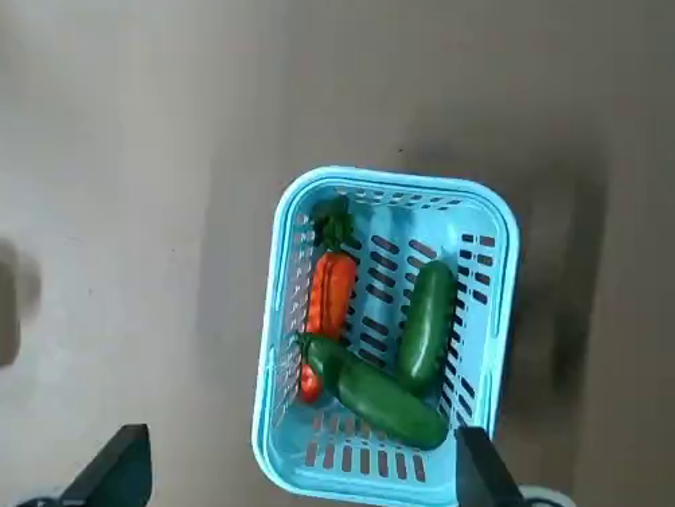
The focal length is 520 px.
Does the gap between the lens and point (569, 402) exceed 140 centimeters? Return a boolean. false
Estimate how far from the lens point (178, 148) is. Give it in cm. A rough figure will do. Roughly 58 centimeters.
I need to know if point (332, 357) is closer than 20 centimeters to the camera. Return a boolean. false
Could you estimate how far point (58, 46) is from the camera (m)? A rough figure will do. Estimated at 0.58 meters.
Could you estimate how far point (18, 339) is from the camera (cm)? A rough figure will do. The camera is 60 centimeters from point (18, 339).
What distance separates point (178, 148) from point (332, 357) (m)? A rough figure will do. My estimate is 0.29 meters.
